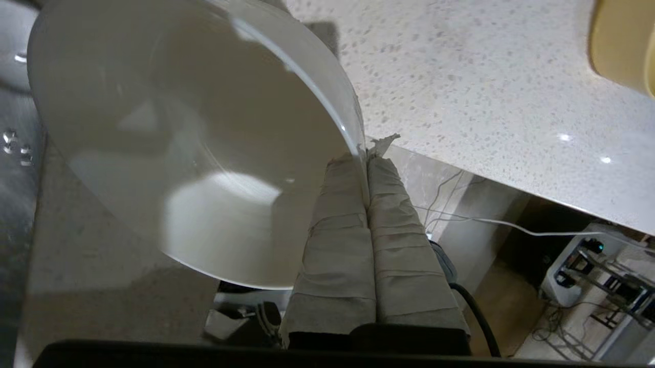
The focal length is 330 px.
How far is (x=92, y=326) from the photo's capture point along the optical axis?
0.206 meters

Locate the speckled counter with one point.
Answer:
(460,87)

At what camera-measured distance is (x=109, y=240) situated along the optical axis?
0.188 metres

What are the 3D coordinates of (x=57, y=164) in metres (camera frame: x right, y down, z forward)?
(-0.141, -0.011, 0.170)

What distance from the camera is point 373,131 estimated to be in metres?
0.220

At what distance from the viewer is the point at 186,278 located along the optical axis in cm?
21.5

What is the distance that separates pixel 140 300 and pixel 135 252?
0.036 meters

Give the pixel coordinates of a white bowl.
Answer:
[179,143]

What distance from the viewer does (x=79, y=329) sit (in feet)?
0.673

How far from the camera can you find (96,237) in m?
0.185

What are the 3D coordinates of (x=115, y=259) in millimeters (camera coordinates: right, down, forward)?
(-126, 44, 193)

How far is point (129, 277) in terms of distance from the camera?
0.200 m

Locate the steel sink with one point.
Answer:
(11, 143)

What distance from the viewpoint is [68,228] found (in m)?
0.179
